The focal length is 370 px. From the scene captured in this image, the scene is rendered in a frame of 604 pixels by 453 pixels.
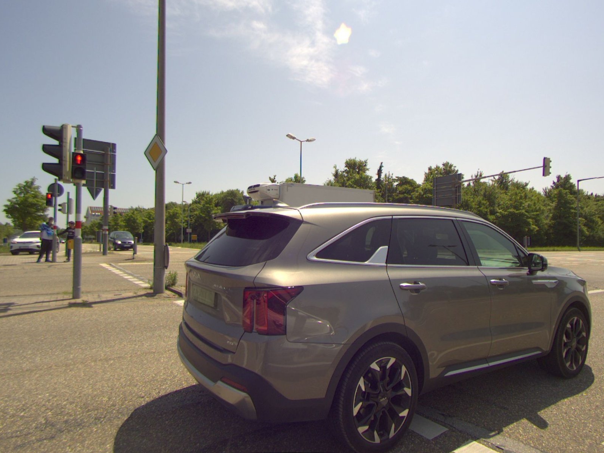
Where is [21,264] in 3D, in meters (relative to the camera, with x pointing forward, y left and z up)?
(13.46, 10.30, -1.36)

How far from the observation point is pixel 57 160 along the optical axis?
7.49 m

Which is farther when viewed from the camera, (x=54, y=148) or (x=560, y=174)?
(x=560, y=174)

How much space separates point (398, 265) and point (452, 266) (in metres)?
0.59

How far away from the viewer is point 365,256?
13.3 ft

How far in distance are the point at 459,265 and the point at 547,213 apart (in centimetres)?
6181

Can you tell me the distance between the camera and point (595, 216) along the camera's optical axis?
203 ft

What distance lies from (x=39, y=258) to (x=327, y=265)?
1812 cm

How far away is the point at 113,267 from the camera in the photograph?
13.5 meters

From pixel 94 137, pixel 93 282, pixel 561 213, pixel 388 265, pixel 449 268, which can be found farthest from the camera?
pixel 561 213

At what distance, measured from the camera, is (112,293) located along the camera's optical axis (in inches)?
322

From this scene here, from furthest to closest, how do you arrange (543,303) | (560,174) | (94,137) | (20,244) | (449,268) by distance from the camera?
(560,174) > (20,244) > (94,137) > (543,303) > (449,268)

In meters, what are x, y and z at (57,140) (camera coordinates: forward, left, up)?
(7.67, 5.09, 1.72)

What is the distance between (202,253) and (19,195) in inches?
1565

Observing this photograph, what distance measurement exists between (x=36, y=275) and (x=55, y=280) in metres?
1.29

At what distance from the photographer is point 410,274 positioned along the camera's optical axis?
8.85 ft

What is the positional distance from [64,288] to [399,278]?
29.0ft

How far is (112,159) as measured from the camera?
22872 millimetres

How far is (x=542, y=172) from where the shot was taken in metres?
24.5

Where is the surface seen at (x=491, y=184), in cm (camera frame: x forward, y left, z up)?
(5179, -2620, 561)

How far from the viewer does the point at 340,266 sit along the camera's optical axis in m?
2.53

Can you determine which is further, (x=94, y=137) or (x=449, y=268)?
(x=94, y=137)

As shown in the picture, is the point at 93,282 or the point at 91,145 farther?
the point at 91,145
